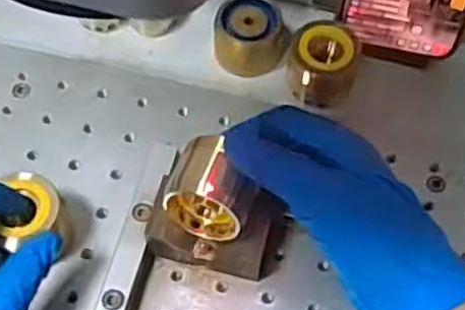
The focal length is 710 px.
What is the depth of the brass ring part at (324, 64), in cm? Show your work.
Edges: (324, 20), (324, 109)
Actual size ≈ 5.2 cm
Size in pixels = 109 - 20 = 89 px
Depth = focal length × actual size / size in pixels = 710 × 5.2 / 89 = 41.5 cm
